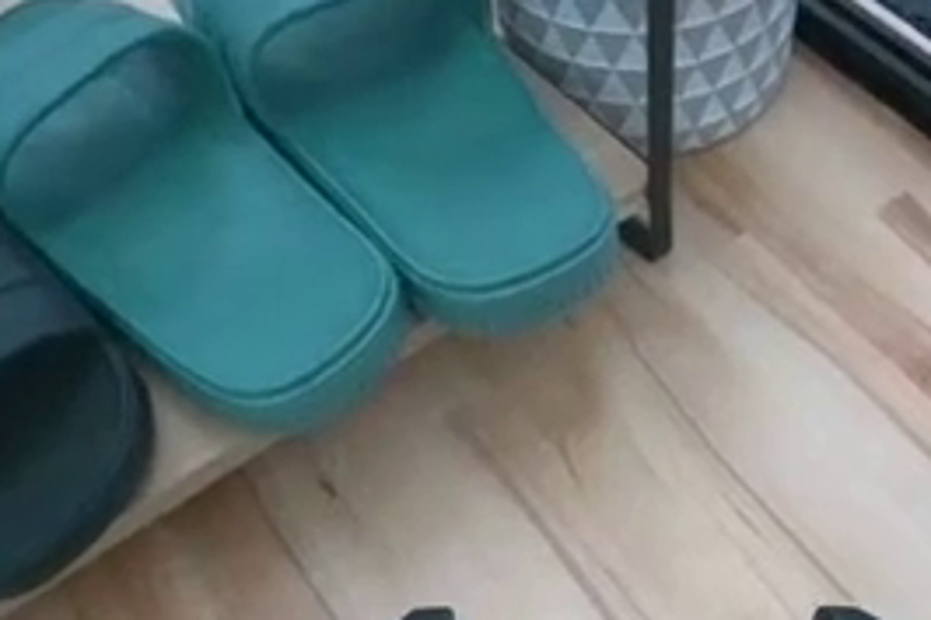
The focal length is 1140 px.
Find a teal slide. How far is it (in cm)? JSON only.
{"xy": [334, 5], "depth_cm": 41.8}
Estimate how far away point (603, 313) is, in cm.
46.4
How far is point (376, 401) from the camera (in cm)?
45.1
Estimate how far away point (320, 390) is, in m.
0.368
